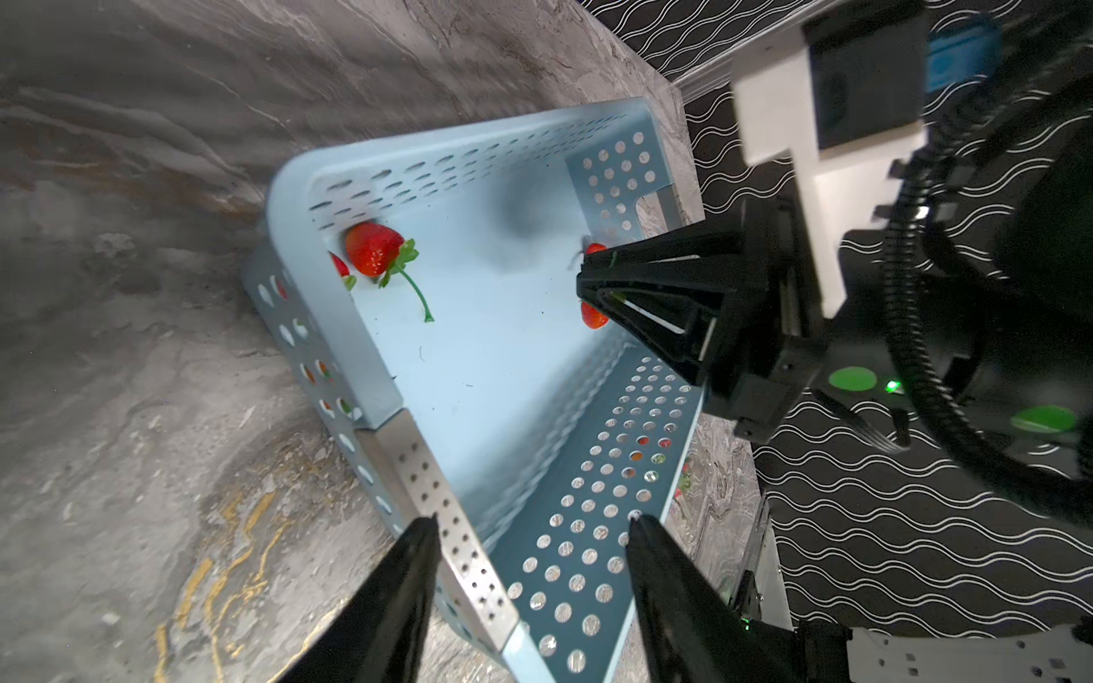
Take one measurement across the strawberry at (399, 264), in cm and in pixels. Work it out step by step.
Physical span ≈ 2.6 cm
Edge pixels: (382, 287), (414, 245)
Span in the image = √((414 - 382)² + (287 - 245)²) = 53 px
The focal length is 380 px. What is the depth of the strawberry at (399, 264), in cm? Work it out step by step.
Depth = focal length × physical span / span in the image = 380 × 2.6 / 53 = 18.6 cm
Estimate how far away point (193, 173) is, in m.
0.142
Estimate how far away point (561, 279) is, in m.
0.313
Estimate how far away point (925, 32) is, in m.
0.105
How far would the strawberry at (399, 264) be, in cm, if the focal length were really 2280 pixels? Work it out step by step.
Depth = focal length × physical span / span in the image = 2280 × 2.6 / 53 = 111.8 cm
